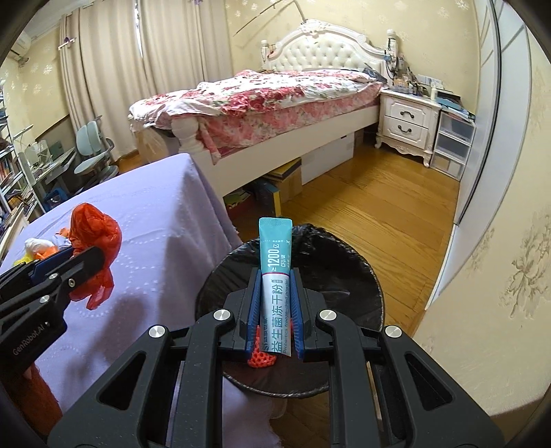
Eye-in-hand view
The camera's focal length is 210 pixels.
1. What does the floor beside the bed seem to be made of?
It seems to be made of wood or wood-look planks.
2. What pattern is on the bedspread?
A red and white floral print
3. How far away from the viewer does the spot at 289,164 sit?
around 108.2cm
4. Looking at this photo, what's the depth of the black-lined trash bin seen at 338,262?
around 34.3cm
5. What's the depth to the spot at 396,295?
around 71.3cm
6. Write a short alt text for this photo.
Black gripper fingers hold a light blue and white packet above a round black-lined bin in a bedroom.
